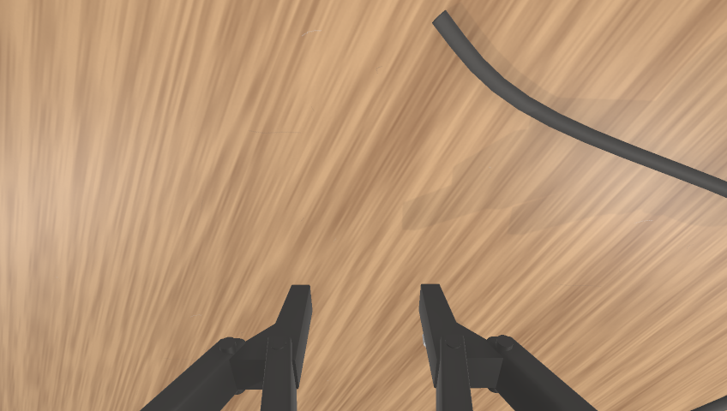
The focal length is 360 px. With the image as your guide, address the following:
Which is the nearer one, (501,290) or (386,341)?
(501,290)

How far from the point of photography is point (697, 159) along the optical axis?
0.137 meters

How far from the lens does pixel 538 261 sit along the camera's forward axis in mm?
163

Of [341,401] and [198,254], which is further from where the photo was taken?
[341,401]

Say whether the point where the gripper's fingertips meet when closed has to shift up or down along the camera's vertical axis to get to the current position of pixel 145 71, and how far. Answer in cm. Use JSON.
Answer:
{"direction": "up", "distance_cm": 8.5}

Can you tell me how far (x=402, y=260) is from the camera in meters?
0.166

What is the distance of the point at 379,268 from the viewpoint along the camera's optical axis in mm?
169

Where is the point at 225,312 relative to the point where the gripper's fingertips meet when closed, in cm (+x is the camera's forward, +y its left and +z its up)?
(5.3, 7.4, -2.2)

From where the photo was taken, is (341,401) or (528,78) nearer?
(528,78)

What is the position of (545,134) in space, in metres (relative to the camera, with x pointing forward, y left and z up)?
(0.135, -0.069, 0.027)

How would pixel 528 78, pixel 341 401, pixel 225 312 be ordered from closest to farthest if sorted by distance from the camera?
pixel 528 78 → pixel 225 312 → pixel 341 401

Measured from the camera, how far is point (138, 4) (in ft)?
0.399

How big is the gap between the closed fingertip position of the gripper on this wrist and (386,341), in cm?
6.9

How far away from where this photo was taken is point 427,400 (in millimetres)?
214

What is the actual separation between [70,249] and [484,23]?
0.209m

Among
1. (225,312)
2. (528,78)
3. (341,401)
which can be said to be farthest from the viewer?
(341,401)

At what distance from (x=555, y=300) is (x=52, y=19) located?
23.7cm

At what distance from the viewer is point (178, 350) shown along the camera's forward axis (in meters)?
0.204

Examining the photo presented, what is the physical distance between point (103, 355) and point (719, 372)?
34.5 centimetres

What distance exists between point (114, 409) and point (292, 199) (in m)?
0.209

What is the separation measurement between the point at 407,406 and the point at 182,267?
0.154 meters

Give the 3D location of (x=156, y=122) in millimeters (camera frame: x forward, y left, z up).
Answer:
(141, 82, 33)

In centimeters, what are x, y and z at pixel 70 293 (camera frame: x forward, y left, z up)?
(18.7, 15.4, -4.6)

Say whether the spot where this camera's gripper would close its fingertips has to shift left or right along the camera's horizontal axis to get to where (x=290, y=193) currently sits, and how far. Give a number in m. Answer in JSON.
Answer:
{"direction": "left", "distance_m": 0.032}

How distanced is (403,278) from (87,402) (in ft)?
0.751

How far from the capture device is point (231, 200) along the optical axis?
0.512 feet

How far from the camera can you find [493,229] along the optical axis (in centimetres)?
15.6
